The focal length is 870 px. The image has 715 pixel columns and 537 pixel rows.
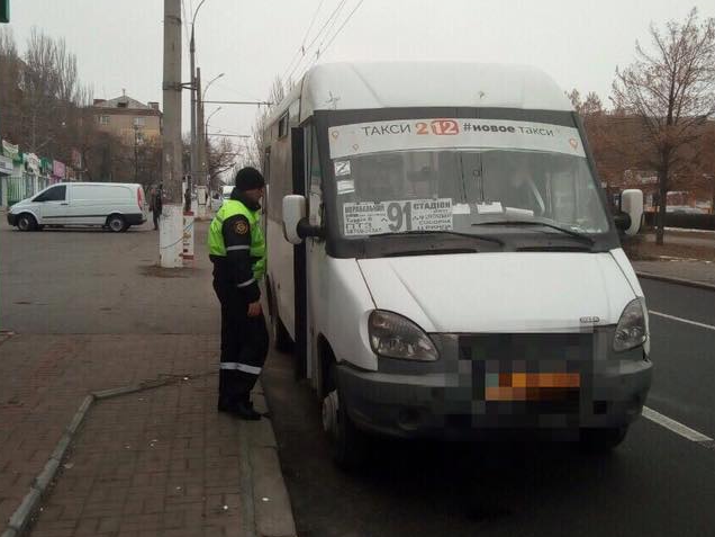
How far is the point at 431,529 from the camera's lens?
4.45 metres

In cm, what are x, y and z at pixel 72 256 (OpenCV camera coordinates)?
(-729, -32, 2231)

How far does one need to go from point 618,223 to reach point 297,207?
2.30 m

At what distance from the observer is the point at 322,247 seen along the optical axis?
18.4 feet

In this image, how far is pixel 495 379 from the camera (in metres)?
4.38

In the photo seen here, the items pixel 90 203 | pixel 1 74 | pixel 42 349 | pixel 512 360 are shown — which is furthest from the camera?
pixel 1 74

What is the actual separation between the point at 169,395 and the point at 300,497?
94.4 inches

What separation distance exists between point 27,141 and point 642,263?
6666 centimetres

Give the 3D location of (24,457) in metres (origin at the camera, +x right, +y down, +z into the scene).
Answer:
(-2.00, 1.13, 5.24)

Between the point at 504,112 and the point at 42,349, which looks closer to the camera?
the point at 504,112

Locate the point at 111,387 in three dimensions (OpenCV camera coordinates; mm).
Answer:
(-2031, 985, 7209)

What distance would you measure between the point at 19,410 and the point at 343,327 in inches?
114

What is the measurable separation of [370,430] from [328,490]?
66 cm

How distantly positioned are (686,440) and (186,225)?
15.9 m

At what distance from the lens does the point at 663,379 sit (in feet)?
26.4

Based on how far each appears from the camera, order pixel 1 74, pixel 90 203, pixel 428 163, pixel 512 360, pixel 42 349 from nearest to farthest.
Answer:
pixel 512 360
pixel 428 163
pixel 42 349
pixel 90 203
pixel 1 74

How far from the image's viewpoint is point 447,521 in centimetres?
454

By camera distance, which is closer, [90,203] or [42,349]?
[42,349]

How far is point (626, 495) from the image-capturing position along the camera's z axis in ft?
16.0

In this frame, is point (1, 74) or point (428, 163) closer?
point (428, 163)

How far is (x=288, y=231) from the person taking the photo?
5.62 metres

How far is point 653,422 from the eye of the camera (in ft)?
21.1

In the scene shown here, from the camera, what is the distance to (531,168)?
18.4 ft
